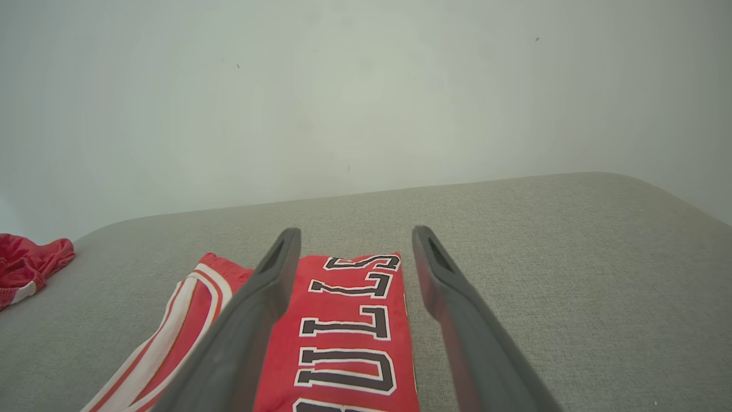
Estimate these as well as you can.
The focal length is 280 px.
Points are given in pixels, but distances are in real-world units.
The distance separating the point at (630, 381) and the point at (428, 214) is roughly 247 mm.
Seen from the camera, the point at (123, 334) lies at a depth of 267 mm.
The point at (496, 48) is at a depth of 494 mm.
